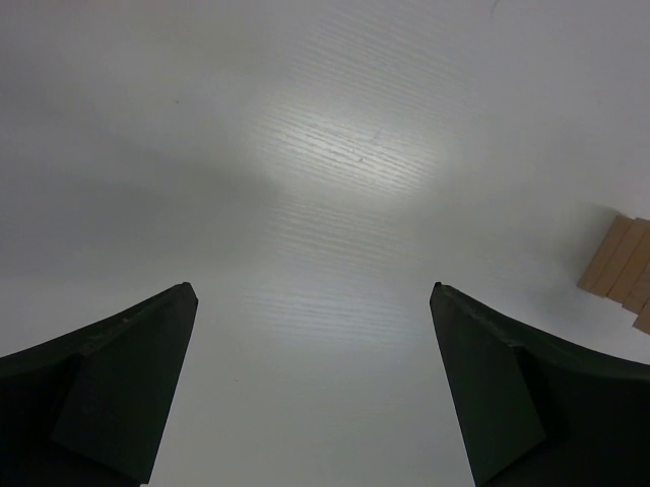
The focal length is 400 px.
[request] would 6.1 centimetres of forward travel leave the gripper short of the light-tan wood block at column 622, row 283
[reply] Yes
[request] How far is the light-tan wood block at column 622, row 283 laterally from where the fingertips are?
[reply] 26.2 centimetres to the right
